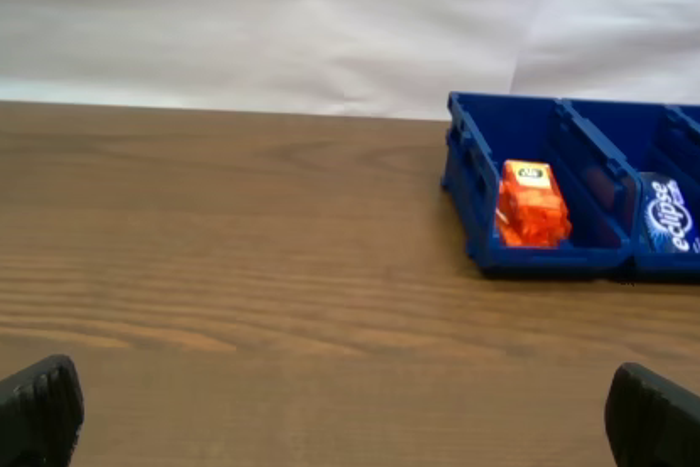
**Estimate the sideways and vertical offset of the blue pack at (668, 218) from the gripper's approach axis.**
right by 9.0 inches and down by 4.8 inches

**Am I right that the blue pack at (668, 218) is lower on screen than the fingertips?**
no

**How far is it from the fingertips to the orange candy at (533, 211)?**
13.1 inches

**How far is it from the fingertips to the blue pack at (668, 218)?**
15.5 inches

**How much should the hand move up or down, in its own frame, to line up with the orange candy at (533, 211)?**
down by 4.5 inches

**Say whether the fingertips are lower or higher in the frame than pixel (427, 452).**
higher

